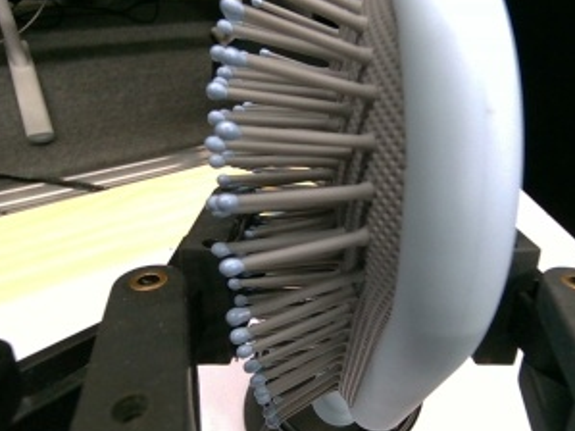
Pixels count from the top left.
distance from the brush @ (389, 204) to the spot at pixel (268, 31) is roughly 3.9 centimetres
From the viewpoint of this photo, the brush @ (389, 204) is 6.7 centimetres away.
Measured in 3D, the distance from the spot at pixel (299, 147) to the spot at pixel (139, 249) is 31.5 centimetres.
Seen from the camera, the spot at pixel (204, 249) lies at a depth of 8.4 centimetres.
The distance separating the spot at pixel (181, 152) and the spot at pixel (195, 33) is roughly 69.5 centimetres.
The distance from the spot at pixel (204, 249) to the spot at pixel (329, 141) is 3.3 centimetres.
